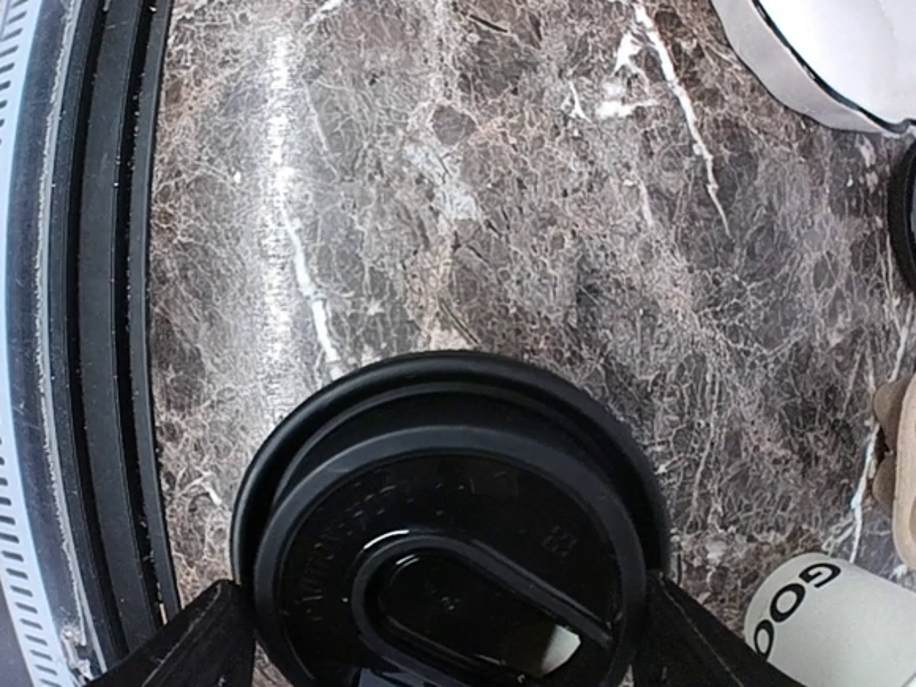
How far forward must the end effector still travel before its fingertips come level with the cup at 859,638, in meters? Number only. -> 0.012
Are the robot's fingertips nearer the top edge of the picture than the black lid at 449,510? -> no
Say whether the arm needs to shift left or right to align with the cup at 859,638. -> right
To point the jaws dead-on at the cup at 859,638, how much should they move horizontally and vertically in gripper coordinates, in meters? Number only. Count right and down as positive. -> [0.151, 0.068]
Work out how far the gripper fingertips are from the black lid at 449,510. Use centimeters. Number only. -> 2.6
